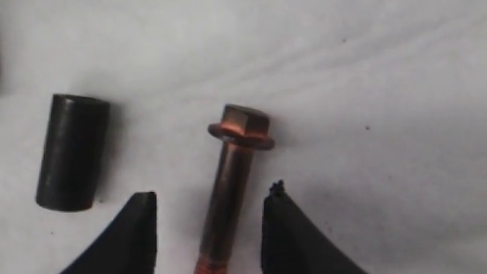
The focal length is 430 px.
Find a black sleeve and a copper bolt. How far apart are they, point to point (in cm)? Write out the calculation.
Black sleeve: pixel (73, 151), depth: about 13.2 cm
Copper bolt: pixel (227, 196), depth: about 12.9 cm
Offset across the image: about 4.8 cm
Depth offset = 13.2 - 12.9 = 0.3 cm
Straight-line distance = sqrt(offset across the image^2 + depth offset^2) = sqrt(4.8^2 + 0.3^2) = 4.8 cm
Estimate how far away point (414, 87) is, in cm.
13.2
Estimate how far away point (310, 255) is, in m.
0.09
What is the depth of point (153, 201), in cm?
11.3
